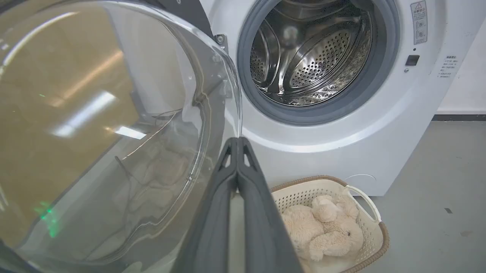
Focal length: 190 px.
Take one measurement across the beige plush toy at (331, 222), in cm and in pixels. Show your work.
Actual span ≈ 16.4 cm
Edges: (327, 195), (338, 256)
Apparent span = √((338 − 327)² + (256 − 195)²) = 62 px
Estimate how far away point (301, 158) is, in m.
0.540
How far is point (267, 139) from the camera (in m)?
0.534
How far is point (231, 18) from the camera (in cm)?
36.4
